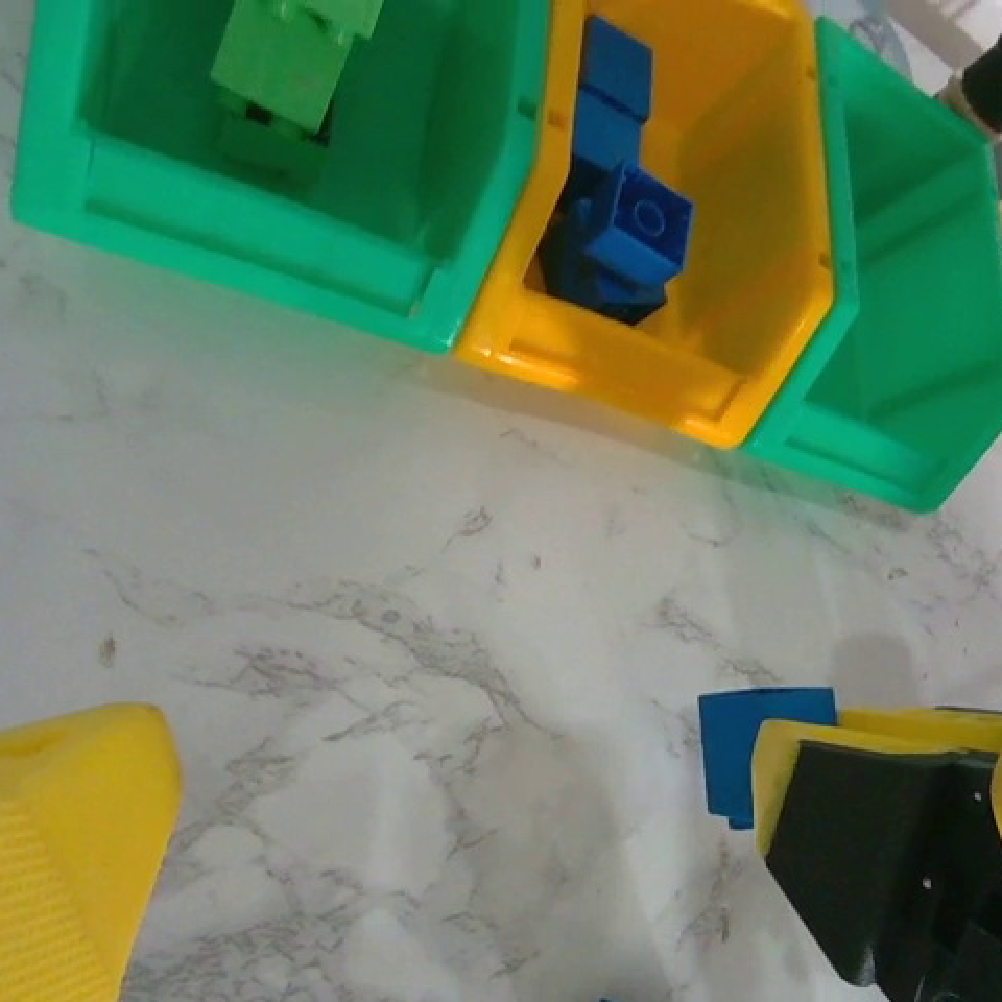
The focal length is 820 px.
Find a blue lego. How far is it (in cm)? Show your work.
Location: (637, 230)
Endpoints: (593, 199), (683, 260)
Span in the image = sqrt((683 - 593)**2 + (260 - 199)**2) = 109 px
Real span ~ 3.8 cm
Distance = focal length * real span / span in the image = 820 * 3.8 / 109 = 28.6 cm
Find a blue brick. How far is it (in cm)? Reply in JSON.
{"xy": [614, 63], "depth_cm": 32.6}
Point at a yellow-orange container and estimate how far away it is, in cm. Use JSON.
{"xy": [731, 136], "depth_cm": 35.1}
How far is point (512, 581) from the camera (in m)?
0.285
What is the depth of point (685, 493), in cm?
33.8
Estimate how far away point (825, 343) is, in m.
0.299
